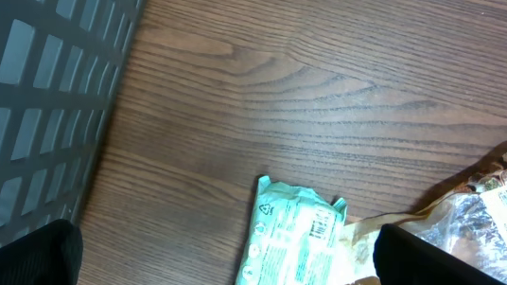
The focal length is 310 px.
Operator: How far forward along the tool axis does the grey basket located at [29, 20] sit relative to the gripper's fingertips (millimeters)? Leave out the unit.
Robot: 66
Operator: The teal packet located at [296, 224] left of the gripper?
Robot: No.
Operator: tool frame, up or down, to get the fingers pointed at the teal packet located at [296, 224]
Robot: down
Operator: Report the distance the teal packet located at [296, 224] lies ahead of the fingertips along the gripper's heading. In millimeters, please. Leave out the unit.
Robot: 125
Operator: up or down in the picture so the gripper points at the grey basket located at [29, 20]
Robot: up
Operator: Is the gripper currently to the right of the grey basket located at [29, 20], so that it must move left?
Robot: Yes.
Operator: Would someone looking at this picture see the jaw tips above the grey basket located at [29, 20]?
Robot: No.
